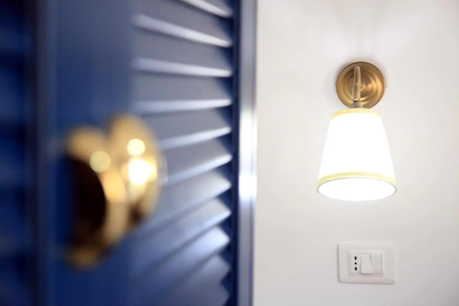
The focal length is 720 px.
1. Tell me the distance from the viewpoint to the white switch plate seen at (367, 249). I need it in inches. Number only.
61.4
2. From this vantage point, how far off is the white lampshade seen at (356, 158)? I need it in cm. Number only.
128.8
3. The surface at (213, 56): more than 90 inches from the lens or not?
No
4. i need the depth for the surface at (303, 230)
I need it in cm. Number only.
159.2
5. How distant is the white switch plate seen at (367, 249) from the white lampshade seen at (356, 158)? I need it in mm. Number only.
345
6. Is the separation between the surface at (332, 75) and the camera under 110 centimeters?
No
